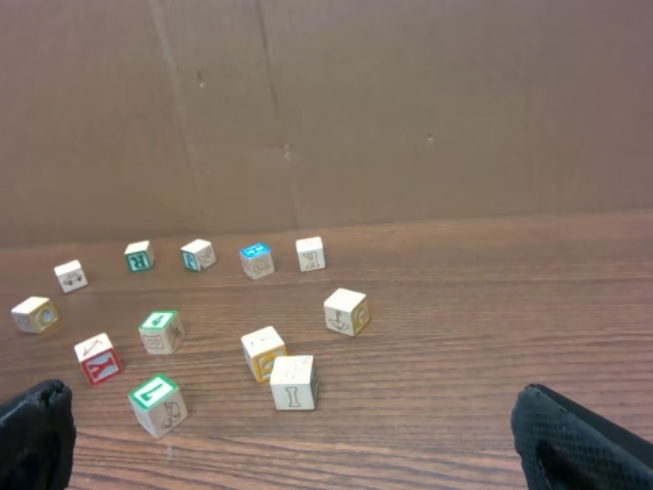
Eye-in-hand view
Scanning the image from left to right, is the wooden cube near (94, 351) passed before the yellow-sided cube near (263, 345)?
yes

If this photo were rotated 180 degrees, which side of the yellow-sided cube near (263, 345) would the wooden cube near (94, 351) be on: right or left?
right

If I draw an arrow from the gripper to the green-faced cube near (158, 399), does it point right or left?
left

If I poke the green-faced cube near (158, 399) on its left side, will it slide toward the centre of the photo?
yes

